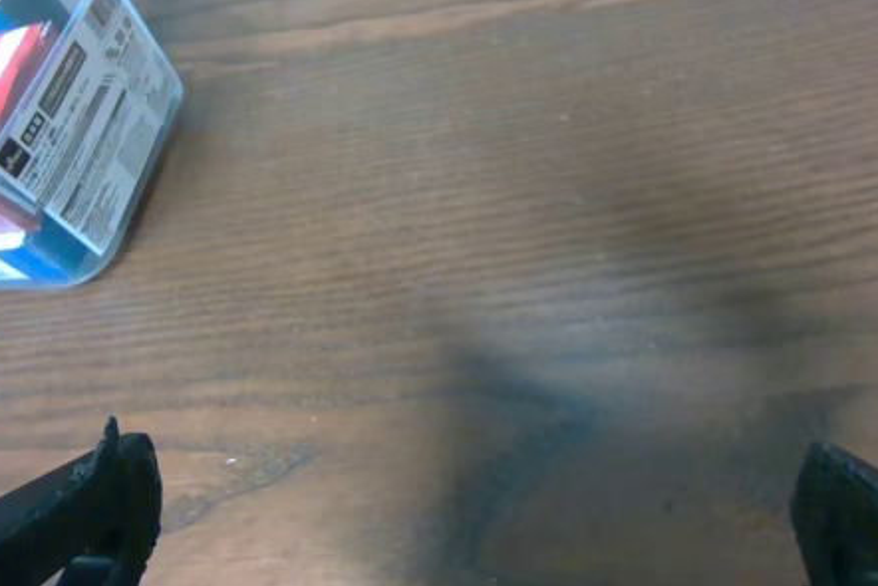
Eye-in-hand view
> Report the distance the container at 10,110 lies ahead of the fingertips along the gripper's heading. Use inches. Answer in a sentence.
The axial distance from the jaws to the container at 10,110 is 5.2 inches.
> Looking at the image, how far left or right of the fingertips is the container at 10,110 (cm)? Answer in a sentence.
The lateral offset of the container at 10,110 from the gripper fingertips is 14.9 centimeters left.
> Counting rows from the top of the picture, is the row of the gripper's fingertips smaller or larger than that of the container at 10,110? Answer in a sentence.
The row number is larger for the gripper's fingertips.
